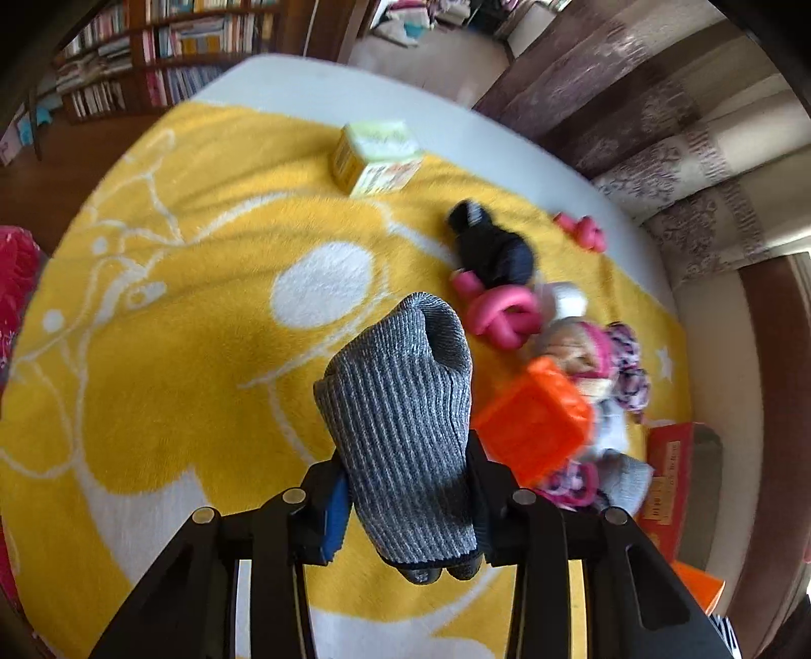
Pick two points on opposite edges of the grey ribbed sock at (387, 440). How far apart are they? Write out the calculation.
Actual span: about 4.5 cm
Opposite edges: (334, 443), (469, 436)
Apparent span = sqrt((469 - 334)^2 + (443 - 436)^2) = 135 px
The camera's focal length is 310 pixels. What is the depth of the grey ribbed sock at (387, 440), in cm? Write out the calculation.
Depth = focal length * actual span / apparent span = 310 * 4.5 / 135 = 10.3 cm
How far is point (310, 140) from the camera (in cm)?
22.8
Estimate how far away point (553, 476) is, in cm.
18.0
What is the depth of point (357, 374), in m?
0.101
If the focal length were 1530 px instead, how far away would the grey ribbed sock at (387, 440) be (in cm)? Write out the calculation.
Depth = focal length * actual span / apparent span = 1530 * 4.5 / 135 = 51.0 cm
